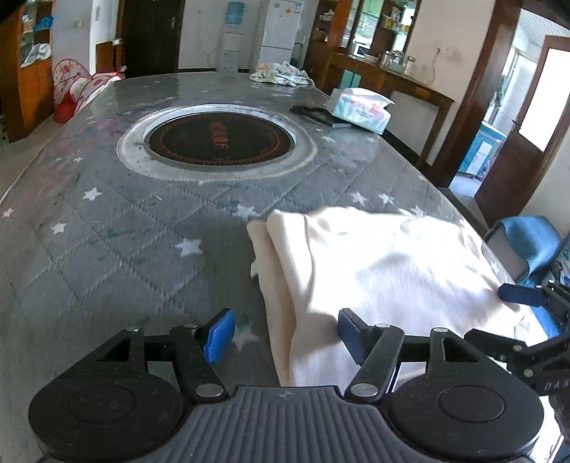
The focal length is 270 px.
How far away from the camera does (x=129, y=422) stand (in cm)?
4.2

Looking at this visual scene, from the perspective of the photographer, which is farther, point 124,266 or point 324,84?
point 324,84

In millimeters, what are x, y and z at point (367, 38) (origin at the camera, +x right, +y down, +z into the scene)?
(1185, -3145, 2855)

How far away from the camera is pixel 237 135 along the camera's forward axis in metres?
0.40

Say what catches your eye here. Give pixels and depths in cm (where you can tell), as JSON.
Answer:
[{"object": "round black hotplate", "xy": [217, 142], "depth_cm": 36.5}, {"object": "blue chair", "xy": [534, 246]}, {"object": "grey star-patterned table cover", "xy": [125, 249], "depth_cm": 19.8}, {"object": "tissue pack", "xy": [360, 110], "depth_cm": 48.7}, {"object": "cream-white garment", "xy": [385, 271], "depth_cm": 21.0}, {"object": "crumpled patterned cloth", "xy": [281, 73], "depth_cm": 73.9}]

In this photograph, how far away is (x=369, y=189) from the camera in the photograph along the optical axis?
0.34 metres

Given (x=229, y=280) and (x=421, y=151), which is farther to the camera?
(x=421, y=151)

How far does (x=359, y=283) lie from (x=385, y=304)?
0.03 metres

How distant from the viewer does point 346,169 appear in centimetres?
36.9

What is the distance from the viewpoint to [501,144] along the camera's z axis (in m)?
2.12

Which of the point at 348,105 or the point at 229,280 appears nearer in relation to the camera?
the point at 229,280

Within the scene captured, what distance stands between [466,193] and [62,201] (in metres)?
2.84

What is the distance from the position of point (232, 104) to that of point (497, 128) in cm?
371.2

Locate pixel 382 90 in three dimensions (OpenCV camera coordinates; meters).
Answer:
(0.620, -1.035, 1.412)

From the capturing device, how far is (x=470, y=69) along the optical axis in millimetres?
1297

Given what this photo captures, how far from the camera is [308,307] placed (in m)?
0.17

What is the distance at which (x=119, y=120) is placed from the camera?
1.267 feet

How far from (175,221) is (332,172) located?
0.22m
